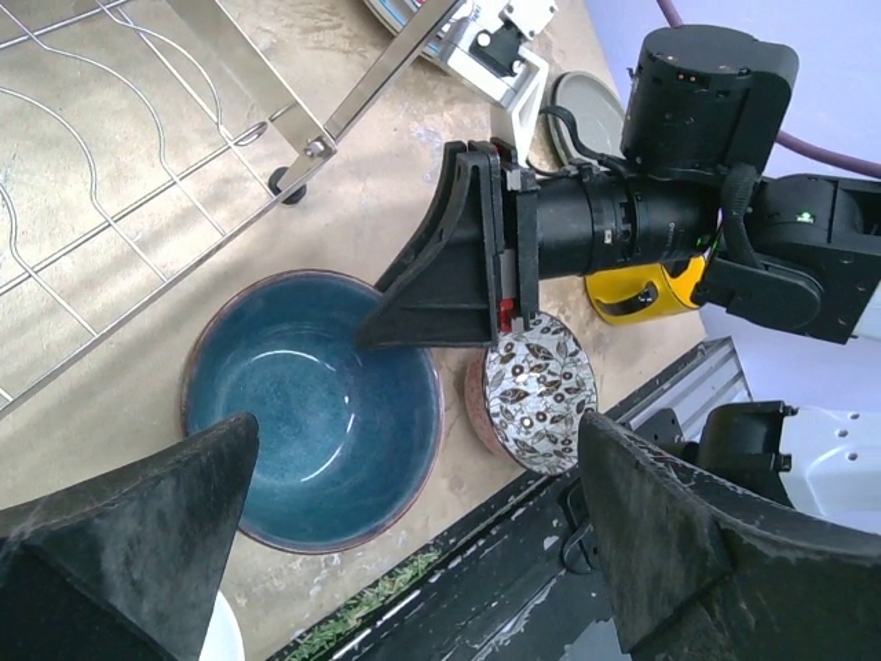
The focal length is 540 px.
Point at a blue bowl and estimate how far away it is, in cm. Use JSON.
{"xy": [350, 419], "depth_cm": 32.5}
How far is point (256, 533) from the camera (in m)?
0.226
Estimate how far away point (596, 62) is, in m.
0.651
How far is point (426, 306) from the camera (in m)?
0.285
